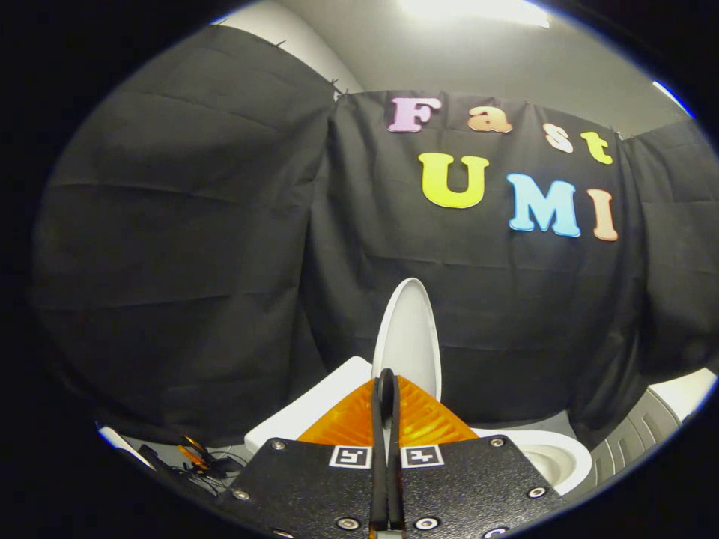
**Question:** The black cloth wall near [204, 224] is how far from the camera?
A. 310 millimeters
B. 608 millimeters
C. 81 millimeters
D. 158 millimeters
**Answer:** B

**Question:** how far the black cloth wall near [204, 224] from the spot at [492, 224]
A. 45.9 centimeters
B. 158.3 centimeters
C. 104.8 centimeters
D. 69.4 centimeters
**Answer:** C

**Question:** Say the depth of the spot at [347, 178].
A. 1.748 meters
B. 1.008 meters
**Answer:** B

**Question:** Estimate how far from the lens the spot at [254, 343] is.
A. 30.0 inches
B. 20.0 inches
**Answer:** A

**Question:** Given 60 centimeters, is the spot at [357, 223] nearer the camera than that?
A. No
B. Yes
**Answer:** A

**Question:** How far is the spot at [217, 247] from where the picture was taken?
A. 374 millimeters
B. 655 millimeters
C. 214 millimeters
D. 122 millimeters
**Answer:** B

